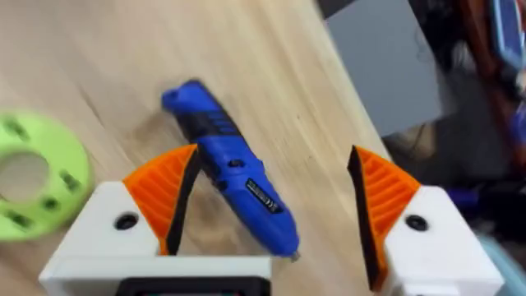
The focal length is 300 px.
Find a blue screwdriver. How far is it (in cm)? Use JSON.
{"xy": [234, 193], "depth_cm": 29.2}
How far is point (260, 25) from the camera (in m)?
0.389
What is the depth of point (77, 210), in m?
0.241
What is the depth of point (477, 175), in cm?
209.0
